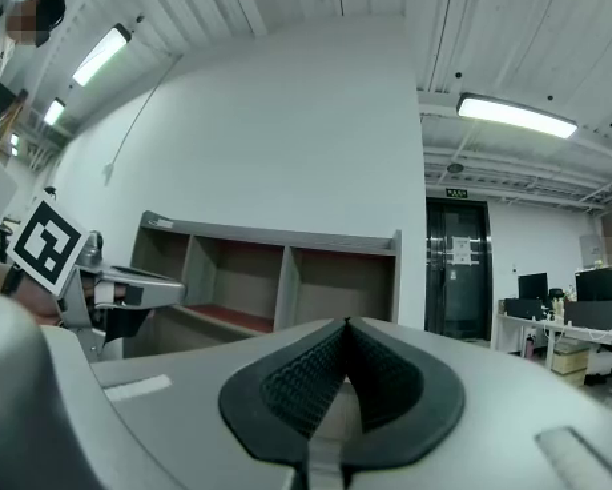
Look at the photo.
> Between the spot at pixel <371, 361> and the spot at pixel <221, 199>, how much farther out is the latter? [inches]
My estimate is 25.2 in.
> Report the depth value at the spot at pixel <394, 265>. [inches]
The camera is 16.3 in from the spot at pixel <394, 265>.
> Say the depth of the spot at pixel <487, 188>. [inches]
The spot at pixel <487, 188> sits about 93.1 in away.
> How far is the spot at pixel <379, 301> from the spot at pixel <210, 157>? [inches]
Best guess: 33.5 in.
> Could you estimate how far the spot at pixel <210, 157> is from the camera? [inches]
31.5 in.
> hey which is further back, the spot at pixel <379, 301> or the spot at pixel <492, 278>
It would be the spot at pixel <492, 278>.
